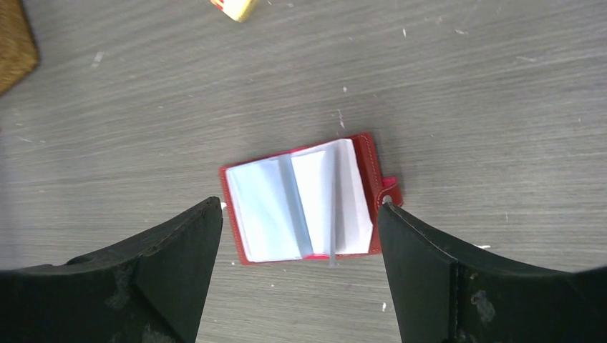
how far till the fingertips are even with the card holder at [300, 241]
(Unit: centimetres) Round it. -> 5 centimetres
